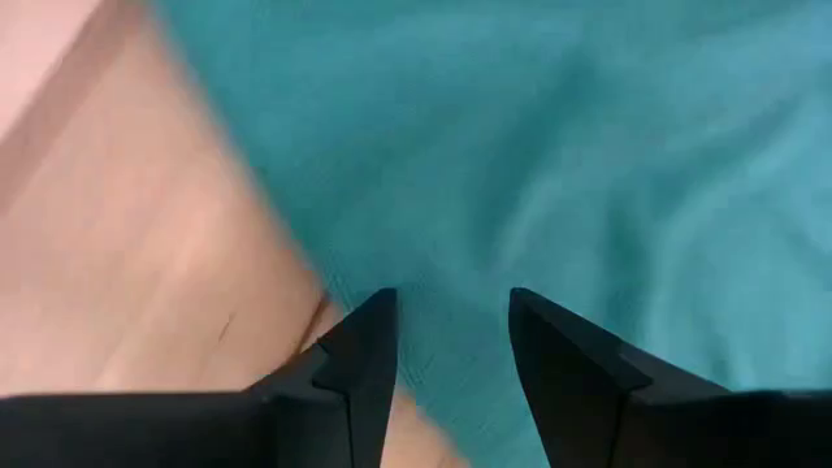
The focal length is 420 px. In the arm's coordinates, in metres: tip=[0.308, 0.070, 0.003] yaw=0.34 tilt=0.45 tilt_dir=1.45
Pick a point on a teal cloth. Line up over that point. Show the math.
Teal cloth: pixel (567, 148)
Spot straight below the gripper: (446, 306)
Error right in the picture ≈ 0.038 m
Error up in the picture ≈ 0.047 m
Picture right, in the arm's axes = (cos(yaw), sin(yaw)) = (cos(0.34), sin(0.34)) = (0.943, 0.333)
Picture up, in the arm's axes = (-sin(yaw), cos(yaw)) = (-0.333, 0.943)
Move = error right × picture right + error up × picture up = 0.038 × (0.943, 0.333) + 0.047 × (-0.333, 0.943) = (0.020, 0.057) m
Goal = tip + move = (0.308, 0.070) + (0.020, 0.057) = (0.328, 0.127) m
Length of the move = √(0.020² + 0.057²) = 0.060 m
Lined up before moving (within 0.02 m)? 0.060 ≥ 0.02, so no
